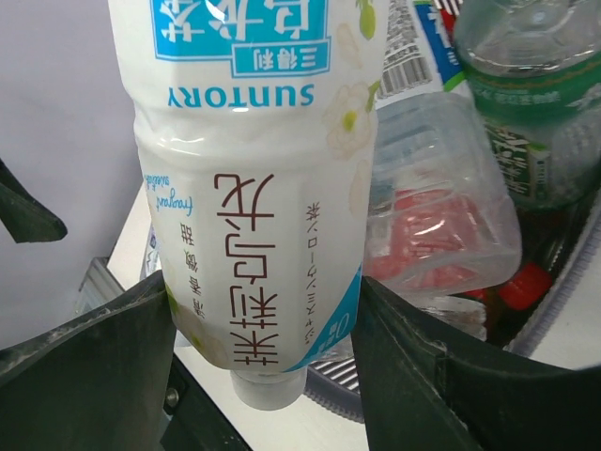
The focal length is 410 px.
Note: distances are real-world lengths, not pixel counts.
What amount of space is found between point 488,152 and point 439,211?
0.104 ft

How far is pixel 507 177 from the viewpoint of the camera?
0.26 meters

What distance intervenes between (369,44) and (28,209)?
29.3cm

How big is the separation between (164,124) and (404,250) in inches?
3.97

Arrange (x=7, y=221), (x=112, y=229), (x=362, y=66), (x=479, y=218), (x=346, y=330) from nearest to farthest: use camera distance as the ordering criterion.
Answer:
1. (x=362, y=66)
2. (x=346, y=330)
3. (x=479, y=218)
4. (x=7, y=221)
5. (x=112, y=229)

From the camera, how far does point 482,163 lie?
153 mm

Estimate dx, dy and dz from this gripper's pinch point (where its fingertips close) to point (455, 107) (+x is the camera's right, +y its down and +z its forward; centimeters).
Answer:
(7.5, -6.4, 1.5)

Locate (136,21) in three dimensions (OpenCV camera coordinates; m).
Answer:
(-0.031, -0.038, 0.073)

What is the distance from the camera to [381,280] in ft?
0.52

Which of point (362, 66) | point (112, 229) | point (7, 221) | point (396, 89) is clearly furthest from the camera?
point (112, 229)

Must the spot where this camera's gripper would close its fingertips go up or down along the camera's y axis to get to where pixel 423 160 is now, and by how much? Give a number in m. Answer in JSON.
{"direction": "up", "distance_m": 0.042}

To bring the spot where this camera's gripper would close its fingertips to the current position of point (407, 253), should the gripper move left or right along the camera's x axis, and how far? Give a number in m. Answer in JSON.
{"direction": "right", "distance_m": 0.052}

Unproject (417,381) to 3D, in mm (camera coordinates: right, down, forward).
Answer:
(22, 30, 80)

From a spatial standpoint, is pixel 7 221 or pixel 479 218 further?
pixel 7 221

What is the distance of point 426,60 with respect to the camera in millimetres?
170

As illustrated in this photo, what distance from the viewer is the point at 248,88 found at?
0.248 feet

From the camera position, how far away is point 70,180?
74.2 centimetres

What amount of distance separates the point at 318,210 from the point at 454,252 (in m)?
0.08

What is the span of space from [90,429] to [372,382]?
0.236 feet

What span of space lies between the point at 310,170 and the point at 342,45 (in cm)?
2.5

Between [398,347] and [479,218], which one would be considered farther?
[479,218]

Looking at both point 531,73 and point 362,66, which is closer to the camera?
point 362,66

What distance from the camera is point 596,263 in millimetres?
398

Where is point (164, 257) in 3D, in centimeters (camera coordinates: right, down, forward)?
(-3.6, 0.9, 10.5)

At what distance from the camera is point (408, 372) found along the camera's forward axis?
0.08 meters

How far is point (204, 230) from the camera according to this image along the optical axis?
0.304 feet

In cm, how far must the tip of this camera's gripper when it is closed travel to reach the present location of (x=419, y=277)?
6.2
